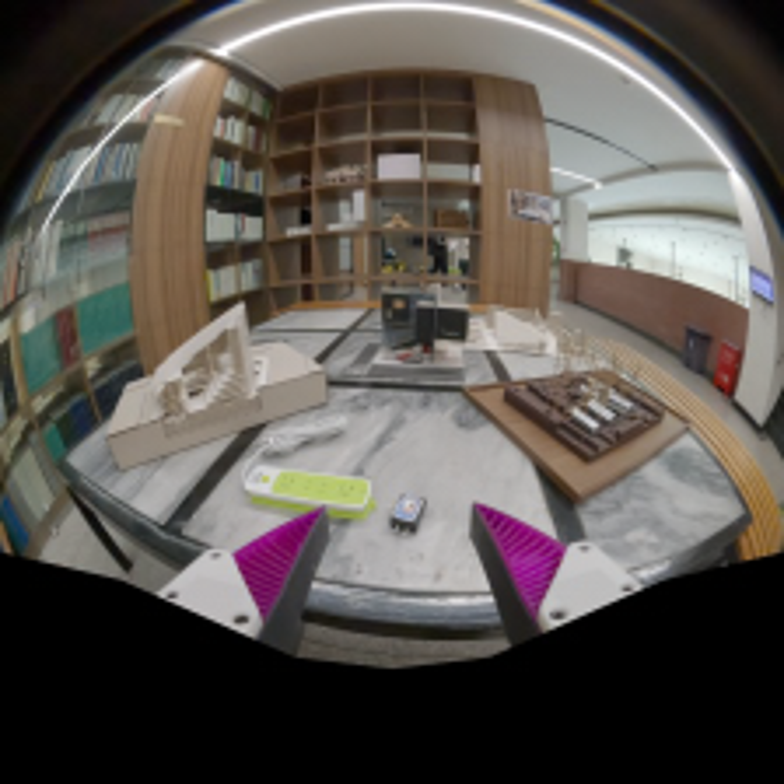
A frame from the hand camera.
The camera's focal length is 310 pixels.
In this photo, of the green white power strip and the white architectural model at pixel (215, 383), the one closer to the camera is the green white power strip.
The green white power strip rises 0.031 m from the table.
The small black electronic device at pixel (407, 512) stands 0.024 m high.
